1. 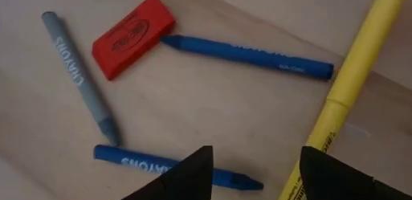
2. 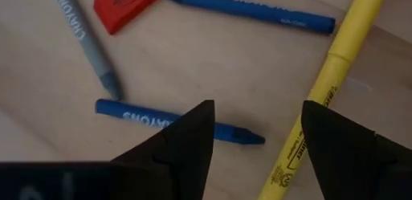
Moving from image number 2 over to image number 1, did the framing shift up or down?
up
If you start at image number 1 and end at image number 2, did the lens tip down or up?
down
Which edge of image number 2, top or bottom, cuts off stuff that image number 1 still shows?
top
